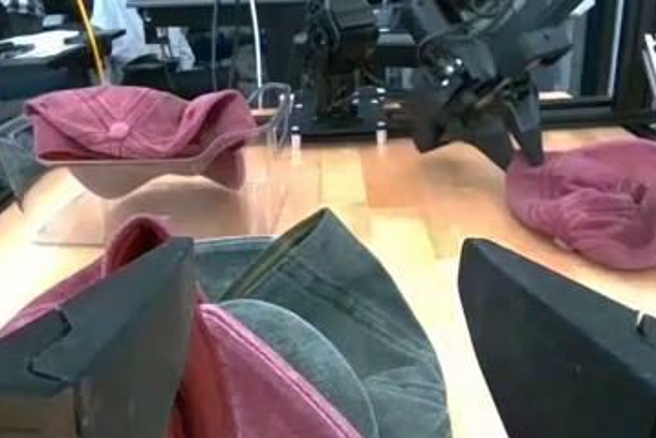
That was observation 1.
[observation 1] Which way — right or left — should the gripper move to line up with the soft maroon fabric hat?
right
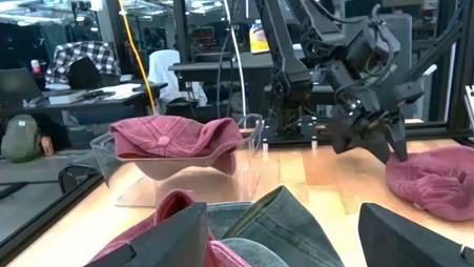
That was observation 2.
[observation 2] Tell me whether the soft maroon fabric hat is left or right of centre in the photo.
right
